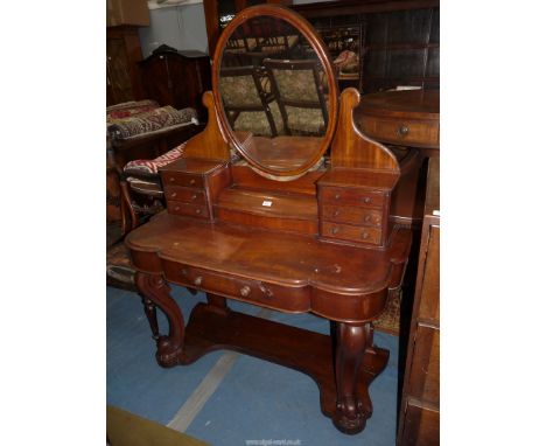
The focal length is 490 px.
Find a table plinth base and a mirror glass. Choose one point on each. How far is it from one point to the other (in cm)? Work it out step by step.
Table plinth base: pixel (280, 353), depth ~ 240.2 cm
Mirror glass: pixel (275, 93), depth ~ 192.5 cm
Difference in the image plane ~ 115.5 cm
Depth difference = 240.2 - 192.5 = 47.7 cm
Distance = sqrt(difference in the image plane**2 + depth difference**2) = sqrt(115.5**2 + 47.7**2) = 125.0 cm
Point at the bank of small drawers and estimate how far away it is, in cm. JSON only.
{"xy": [352, 215], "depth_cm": 180.0}
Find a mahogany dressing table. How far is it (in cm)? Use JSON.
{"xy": [280, 236], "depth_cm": 197.6}
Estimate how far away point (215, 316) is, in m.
2.733
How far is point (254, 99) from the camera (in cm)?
197.6
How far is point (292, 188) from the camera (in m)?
2.030
